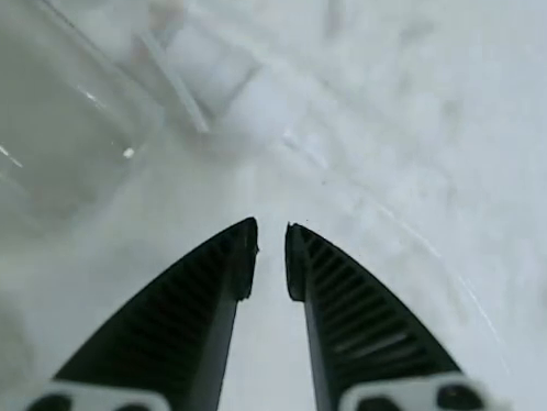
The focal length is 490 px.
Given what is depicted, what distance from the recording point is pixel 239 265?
124 mm

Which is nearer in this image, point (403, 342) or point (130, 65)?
point (403, 342)

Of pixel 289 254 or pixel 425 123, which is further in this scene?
pixel 425 123

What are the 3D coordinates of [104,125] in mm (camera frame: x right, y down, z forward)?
(-51, -24, 152)

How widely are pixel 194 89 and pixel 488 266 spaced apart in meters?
0.122

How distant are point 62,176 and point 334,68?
92 millimetres

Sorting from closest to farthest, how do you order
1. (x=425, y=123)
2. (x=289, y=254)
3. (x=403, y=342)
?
(x=403, y=342), (x=289, y=254), (x=425, y=123)

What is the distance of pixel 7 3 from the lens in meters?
0.145

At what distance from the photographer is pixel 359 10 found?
0.550 feet

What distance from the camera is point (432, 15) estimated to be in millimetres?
173

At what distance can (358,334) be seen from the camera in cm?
9.6

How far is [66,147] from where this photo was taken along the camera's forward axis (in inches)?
5.87

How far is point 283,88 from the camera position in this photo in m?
0.162

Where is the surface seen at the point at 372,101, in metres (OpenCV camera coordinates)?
(0.034, -0.036, 0.168)

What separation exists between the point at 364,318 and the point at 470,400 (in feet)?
0.091

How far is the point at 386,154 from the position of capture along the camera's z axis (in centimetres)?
16.9
